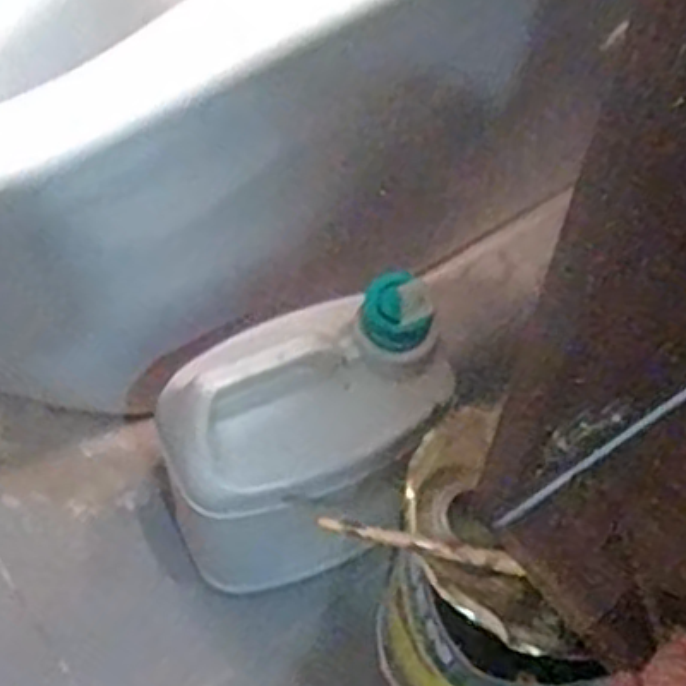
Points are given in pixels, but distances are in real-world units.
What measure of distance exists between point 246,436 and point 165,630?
0.692 ft

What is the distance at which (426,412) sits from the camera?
0.648 m

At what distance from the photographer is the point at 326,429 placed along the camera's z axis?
25.06 inches

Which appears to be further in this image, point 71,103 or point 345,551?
point 345,551

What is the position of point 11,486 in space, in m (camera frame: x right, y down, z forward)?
(-0.243, 0.105, 0.802)

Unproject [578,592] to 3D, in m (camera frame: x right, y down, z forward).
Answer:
(0.121, 0.129, 0.567)

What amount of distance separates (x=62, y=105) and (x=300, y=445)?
0.235 meters

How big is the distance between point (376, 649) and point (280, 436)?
18.5 cm

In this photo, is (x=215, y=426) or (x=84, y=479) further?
(x=84, y=479)

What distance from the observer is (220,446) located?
0.613 m

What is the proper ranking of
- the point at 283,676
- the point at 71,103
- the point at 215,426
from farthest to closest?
1. the point at 283,676
2. the point at 215,426
3. the point at 71,103

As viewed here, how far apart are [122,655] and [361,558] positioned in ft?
0.584

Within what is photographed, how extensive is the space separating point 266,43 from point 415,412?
23.1 cm

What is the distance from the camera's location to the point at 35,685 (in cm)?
74.0

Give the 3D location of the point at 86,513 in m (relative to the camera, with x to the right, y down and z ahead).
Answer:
(-0.186, 0.124, 0.793)

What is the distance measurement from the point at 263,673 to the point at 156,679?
0.074m

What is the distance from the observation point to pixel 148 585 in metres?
0.771

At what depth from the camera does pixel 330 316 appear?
659 millimetres

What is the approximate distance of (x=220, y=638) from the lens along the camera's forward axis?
752 mm

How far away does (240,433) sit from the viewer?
0.621 metres

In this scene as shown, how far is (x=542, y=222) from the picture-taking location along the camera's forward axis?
2.109ft

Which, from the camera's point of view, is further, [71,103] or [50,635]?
[50,635]

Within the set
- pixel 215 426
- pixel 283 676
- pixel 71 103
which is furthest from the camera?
pixel 283 676
